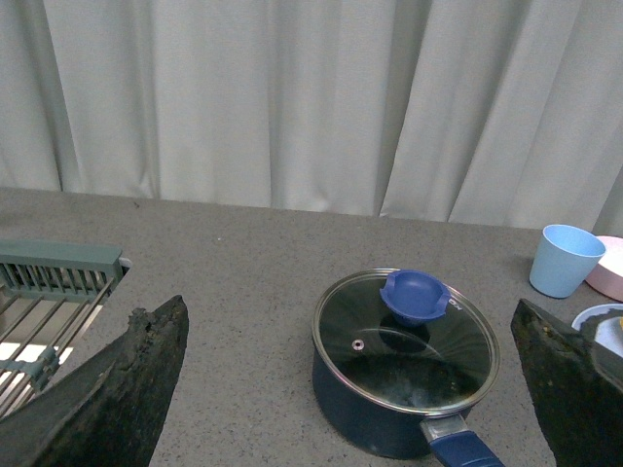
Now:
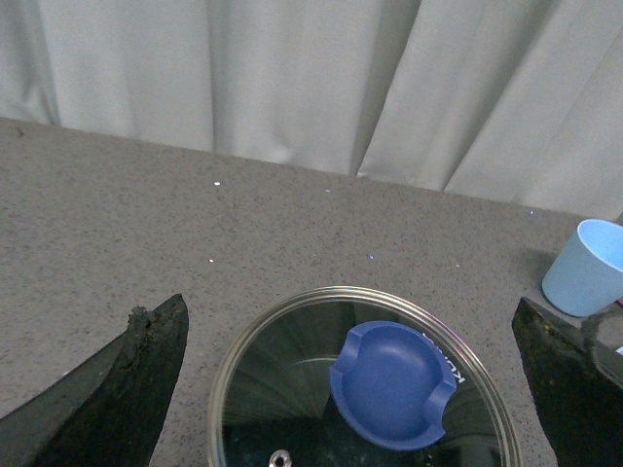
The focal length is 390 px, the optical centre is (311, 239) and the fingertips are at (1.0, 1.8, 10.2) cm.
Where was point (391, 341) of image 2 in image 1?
[411, 278]
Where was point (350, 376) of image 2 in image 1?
[391, 295]
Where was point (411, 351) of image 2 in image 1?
[423, 282]
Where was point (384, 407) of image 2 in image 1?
[413, 308]
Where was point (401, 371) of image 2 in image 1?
[419, 293]
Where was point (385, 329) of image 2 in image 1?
[408, 273]
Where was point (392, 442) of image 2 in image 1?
[419, 316]
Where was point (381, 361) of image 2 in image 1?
[407, 290]
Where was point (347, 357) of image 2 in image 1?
[389, 286]
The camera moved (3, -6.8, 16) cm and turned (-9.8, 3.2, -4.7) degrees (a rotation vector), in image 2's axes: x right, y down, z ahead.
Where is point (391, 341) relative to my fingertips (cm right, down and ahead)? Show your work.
Same point in image 1: (411, 278)
Lens distortion: small
Without the rotation = (411, 278) rotated by (9.8, -3.2, 4.7) degrees = (387, 218)
Disparity in y = 218 - 341 = -123 px
Pixels from centre = 218 - 239 = -21 px
Depth = (focal length * move down - pixels from centre * move ahead) / disparity = (390 * (-6.8) - (-21) * 16) / (-123) = (-2652 - (-336)) / (-123) = -2316 / (-123) = 18.8 cm
Right of the camera = (x - centre x) * depth / focal length = (391 - 311) * 18.8 / 390 = 3.9 cm
Down from the camera = (y - centre y) * depth / focal length = (341 - 239) * 18.8 / 390 = 4.9 cm
From the fingertips = (right, down, depth) - fingertips = (3.9, 4.9, 18.8) - (1.0, 1.8, 10.2) = (2.9, 3.1, 8.6) cm
Between the fingers? no
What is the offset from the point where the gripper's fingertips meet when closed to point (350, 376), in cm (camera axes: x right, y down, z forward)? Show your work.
Same point in image 1: (391, 295)
Lens distortion: small
Without the rotation = (391, 295) rotated by (9.8, -3.2, 4.7) degrees = (366, 233)
Disparity in y = 233 - 376 = -143 px
Pixels from centre = 233 - 239 = -6 px
Depth = (focal length * move down - pixels from centre * move ahead) / disparity = (390 * (-6.8) - (-6) * 16) / (-143) = (-2652 - (-96)) / (-143) = -2556 / (-143) = 17.9 cm
Right of the camera = (x - centre x) * depth / focal length = (350 - 311) * 17.9 / 390 = 1.8 cm
Down from the camera = (y - centre y) * depth / focal length = (376 - 239) * 17.9 / 390 = 6.3 cm
From the fingertips = (right, down, depth) - fingertips = (1.8, 6.3, 17.9) - (1.0, 1.8, 10.2) = (0.8, 4.5, 7.7) cm
Between the fingers? no
